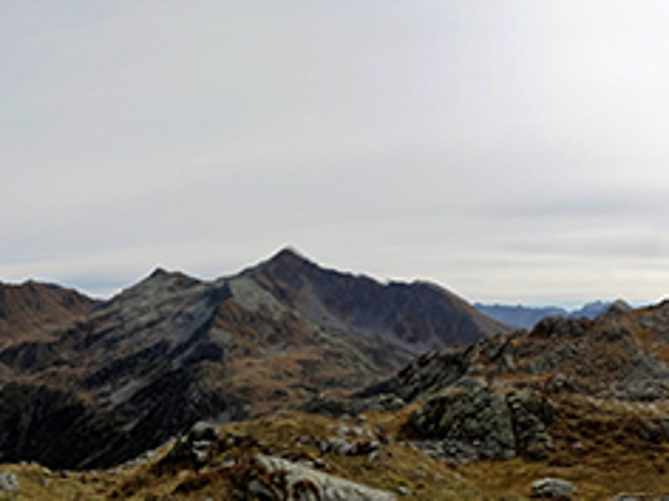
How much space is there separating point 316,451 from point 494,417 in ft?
39.0

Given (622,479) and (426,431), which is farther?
(426,431)

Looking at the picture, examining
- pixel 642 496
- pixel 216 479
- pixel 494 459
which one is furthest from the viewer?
pixel 494 459

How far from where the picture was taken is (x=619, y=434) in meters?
54.2

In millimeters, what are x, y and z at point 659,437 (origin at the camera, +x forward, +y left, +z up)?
(54058, -14917, -10301)

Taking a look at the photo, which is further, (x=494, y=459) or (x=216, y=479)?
(x=494, y=459)

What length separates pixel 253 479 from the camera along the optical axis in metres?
33.3

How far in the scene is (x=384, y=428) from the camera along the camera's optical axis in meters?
59.9

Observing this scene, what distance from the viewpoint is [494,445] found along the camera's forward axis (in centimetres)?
5236

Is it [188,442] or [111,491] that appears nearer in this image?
[111,491]

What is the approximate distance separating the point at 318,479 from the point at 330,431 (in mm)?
19063

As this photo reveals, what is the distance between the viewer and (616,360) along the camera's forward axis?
98.0 metres

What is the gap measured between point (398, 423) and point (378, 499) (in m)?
26.9

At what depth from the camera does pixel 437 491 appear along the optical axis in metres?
42.6

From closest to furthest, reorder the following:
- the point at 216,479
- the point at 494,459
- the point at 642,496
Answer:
the point at 216,479
the point at 642,496
the point at 494,459

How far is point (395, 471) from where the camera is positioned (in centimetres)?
4501

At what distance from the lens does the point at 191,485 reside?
3473cm

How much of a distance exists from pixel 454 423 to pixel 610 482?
408 inches

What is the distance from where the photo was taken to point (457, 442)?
174ft

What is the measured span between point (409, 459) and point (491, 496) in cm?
598

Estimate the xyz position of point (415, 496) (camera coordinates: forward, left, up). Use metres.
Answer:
(40.47, -2.30, -11.38)

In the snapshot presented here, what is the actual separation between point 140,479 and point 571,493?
2041cm

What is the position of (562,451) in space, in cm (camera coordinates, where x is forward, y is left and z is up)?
(5202, -1015, -1113)
